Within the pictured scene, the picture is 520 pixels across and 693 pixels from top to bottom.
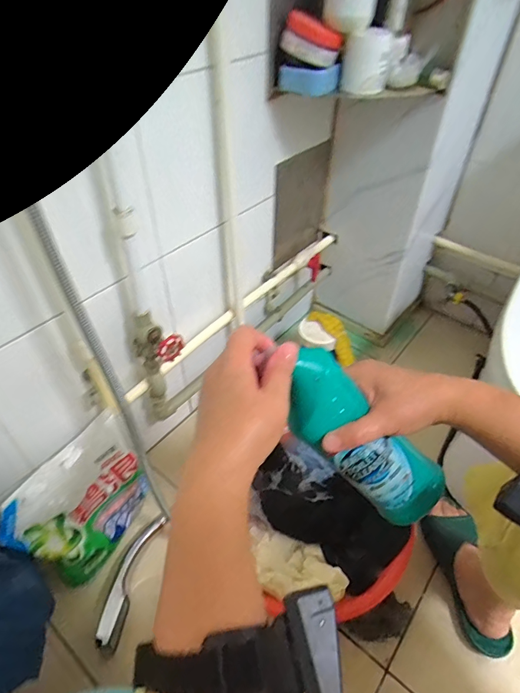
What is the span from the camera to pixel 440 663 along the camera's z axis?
69.9cm

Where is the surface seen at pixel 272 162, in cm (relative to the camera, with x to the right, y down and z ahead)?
(2.4, -35.3, 80.5)

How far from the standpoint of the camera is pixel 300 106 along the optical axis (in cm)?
71.1

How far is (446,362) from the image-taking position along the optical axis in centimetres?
126.0

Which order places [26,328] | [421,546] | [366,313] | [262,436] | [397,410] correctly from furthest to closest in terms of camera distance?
[366,313], [421,546], [26,328], [397,410], [262,436]

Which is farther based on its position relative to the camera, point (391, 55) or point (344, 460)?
point (391, 55)

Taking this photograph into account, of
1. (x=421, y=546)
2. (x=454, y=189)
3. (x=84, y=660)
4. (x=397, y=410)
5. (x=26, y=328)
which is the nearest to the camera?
(x=397, y=410)

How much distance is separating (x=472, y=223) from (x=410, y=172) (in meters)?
0.295

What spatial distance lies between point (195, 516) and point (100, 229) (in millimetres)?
487

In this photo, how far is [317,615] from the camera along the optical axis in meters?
0.247

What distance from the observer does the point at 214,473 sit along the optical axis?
265 mm

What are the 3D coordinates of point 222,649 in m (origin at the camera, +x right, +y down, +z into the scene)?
(-0.020, 0.158, 0.218)

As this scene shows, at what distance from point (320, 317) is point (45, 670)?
0.869 metres

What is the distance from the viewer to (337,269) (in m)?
1.166

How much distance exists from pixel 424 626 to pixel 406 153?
3.007ft

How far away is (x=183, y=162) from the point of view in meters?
0.649

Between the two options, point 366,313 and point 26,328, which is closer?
point 26,328

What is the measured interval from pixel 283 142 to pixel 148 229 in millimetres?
312

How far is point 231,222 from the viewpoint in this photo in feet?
2.504

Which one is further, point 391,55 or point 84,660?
point 84,660

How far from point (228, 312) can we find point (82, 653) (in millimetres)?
686

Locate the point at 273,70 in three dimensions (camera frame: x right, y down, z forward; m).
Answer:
(0.022, -0.443, 0.675)

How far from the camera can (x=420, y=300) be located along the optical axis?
4.212ft
